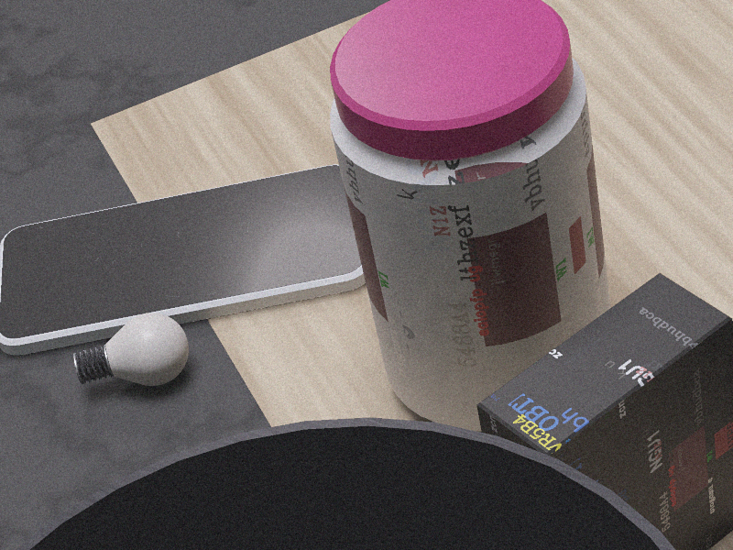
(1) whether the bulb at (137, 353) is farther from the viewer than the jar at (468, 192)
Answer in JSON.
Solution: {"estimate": true}
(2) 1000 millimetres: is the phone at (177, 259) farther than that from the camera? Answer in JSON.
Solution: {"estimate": false}
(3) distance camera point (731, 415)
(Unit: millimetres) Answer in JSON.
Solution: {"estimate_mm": 569}
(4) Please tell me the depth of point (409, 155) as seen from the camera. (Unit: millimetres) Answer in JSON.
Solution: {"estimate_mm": 570}
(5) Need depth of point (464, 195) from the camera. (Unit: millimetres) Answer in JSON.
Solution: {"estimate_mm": 572}
